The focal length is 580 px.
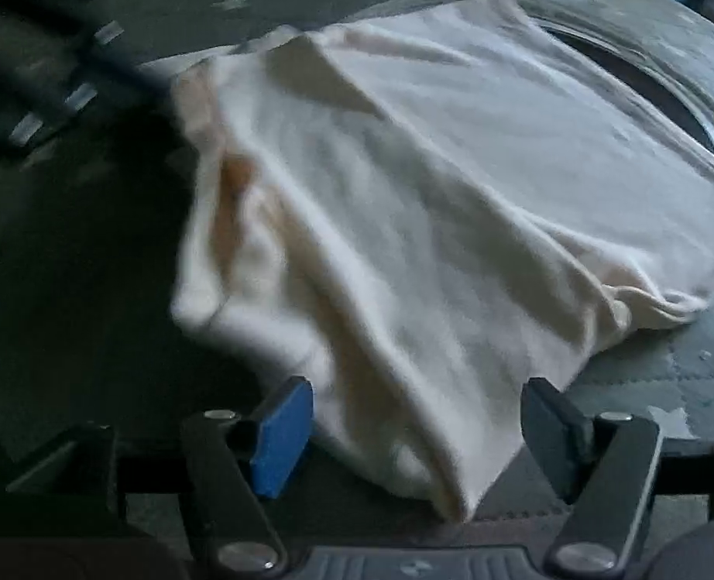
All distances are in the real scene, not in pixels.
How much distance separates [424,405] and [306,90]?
0.605ft

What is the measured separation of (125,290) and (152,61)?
172 millimetres

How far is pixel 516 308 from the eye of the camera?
215 mm

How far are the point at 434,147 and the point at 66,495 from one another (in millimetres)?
236

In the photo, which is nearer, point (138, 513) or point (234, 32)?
point (138, 513)

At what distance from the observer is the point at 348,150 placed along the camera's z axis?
267 mm

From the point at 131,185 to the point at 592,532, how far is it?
0.25 metres

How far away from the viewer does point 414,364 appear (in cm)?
19.5

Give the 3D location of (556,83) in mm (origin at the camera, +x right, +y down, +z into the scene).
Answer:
(133, -139, 354)

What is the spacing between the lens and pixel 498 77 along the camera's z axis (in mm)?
347

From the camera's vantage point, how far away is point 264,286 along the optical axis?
19.9 centimetres

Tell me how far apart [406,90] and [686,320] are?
0.667ft

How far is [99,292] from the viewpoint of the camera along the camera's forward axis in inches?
8.69

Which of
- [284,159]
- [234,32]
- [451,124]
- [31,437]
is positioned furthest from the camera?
[234,32]

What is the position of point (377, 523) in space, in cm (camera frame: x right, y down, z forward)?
(0.5, 7.6, 17.7)

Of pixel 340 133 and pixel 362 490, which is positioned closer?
pixel 362 490

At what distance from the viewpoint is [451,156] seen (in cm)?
29.1

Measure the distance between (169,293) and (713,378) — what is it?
237 millimetres

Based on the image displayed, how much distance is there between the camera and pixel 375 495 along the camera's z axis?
0.601 ft

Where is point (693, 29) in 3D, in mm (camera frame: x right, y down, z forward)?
(342, -266, 472)

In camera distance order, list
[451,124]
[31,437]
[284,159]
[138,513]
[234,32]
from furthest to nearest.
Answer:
1. [234,32]
2. [451,124]
3. [284,159]
4. [31,437]
5. [138,513]

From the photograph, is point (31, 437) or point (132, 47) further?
point (132, 47)

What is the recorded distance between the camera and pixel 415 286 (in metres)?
0.22
